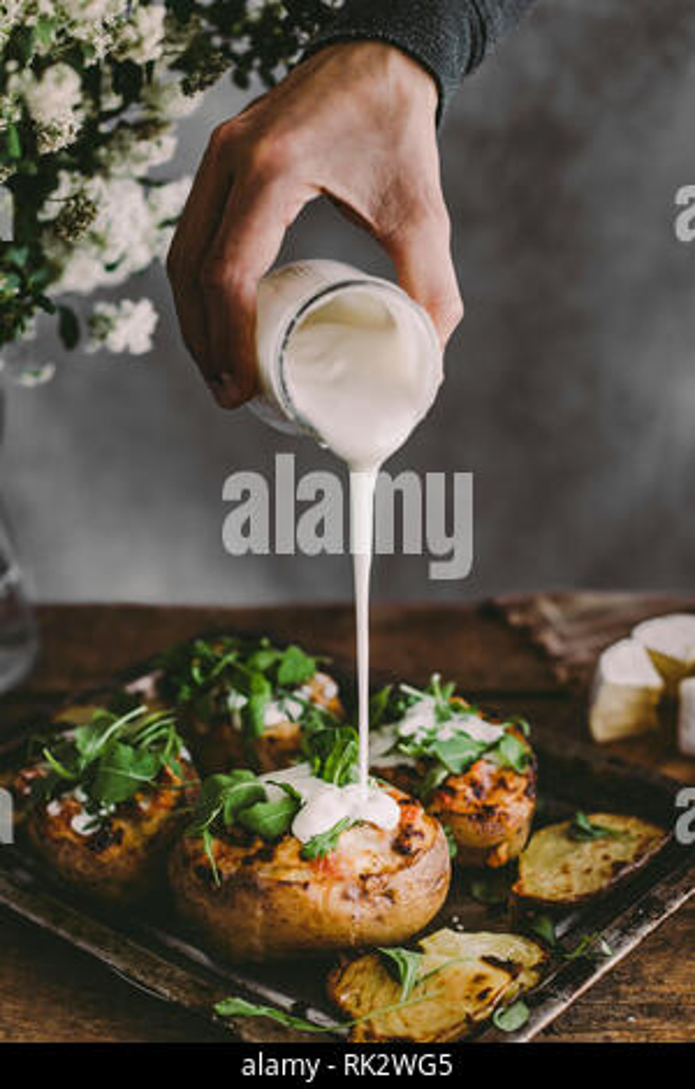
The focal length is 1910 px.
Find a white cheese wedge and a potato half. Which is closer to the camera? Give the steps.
White cheese wedge: at (624, 693), depth ≈ 80.6 cm
Potato half: at (313, 890), depth ≈ 63.8 cm
Comparison: 63.8 < 80.6
Answer: potato half
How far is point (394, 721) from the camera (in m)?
0.75
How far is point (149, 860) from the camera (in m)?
0.68
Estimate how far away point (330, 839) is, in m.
0.64
